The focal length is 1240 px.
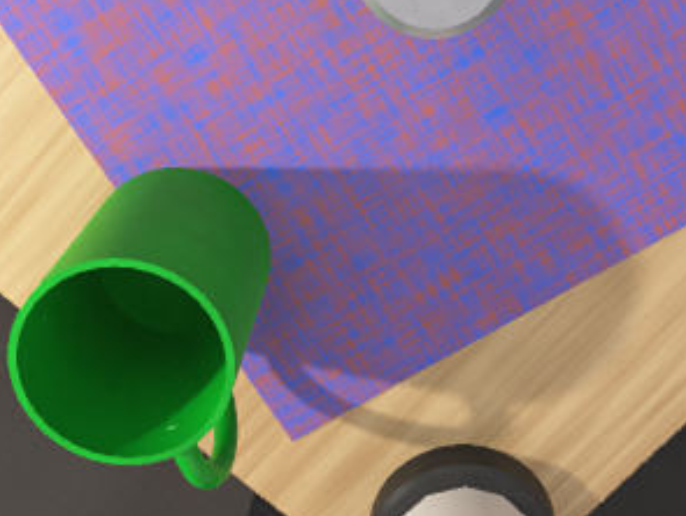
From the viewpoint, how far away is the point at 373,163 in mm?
543

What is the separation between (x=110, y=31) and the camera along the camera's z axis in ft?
1.737

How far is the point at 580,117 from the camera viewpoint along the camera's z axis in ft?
1.739

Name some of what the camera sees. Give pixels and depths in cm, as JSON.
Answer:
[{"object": "mug", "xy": [140, 331], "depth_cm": 56.6}]

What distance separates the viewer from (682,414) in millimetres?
579

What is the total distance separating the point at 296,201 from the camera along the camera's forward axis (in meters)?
0.551

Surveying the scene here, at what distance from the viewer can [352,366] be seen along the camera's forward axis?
57.7 centimetres
